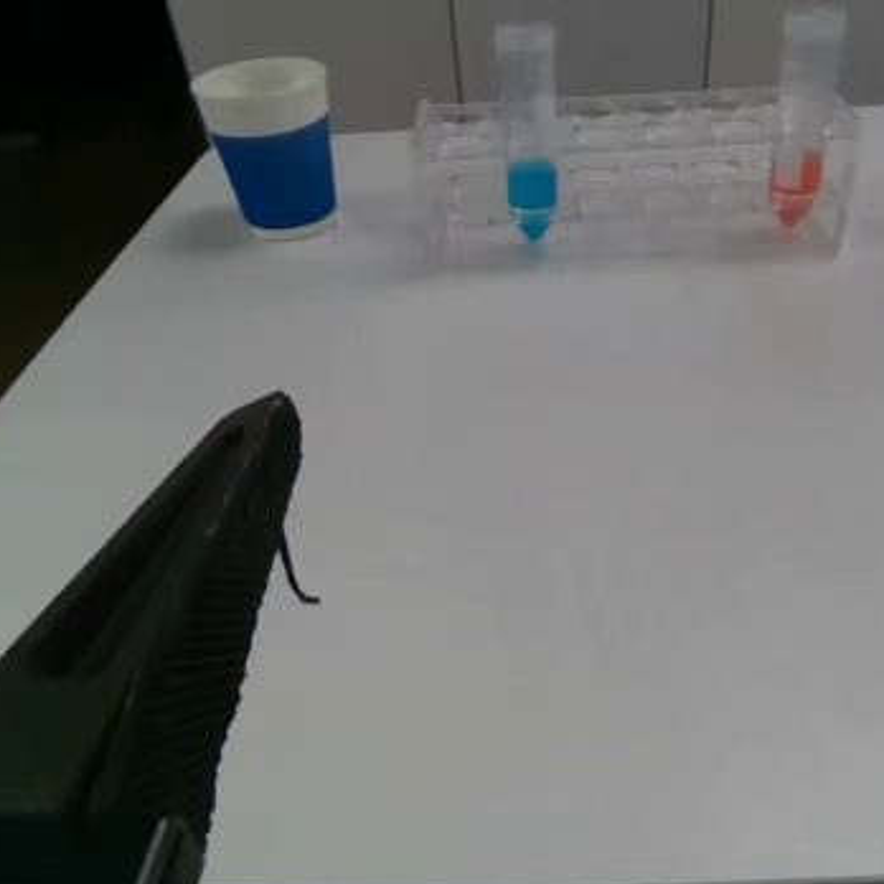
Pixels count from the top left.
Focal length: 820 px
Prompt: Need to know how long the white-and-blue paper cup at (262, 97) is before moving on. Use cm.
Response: About 10.6 centimeters.

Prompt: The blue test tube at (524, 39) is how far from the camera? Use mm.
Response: About 414 millimeters.

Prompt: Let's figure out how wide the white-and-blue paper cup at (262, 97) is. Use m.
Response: About 0.063 meters.

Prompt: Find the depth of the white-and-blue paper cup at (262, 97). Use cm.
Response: About 45.1 centimeters.

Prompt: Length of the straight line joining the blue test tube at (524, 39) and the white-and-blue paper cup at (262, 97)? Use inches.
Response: About 5.9 inches.

